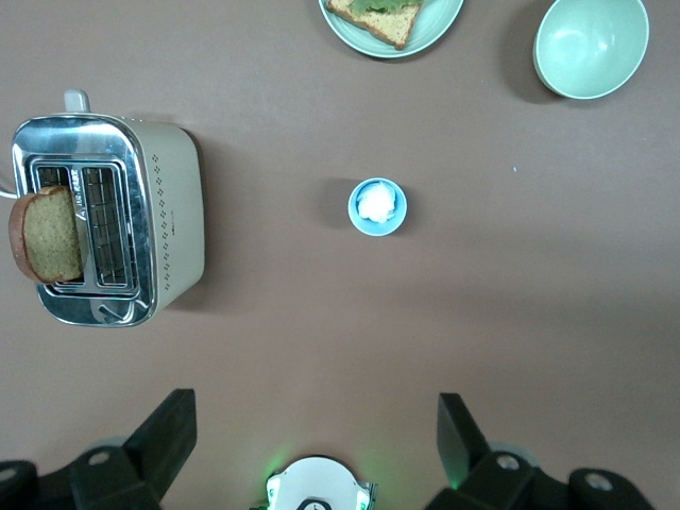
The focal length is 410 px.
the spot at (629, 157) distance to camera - 59.0cm
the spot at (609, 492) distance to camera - 9.2cm
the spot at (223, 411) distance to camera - 73.1cm
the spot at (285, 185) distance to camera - 62.8cm
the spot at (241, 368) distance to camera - 70.8cm
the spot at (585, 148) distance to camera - 59.0cm
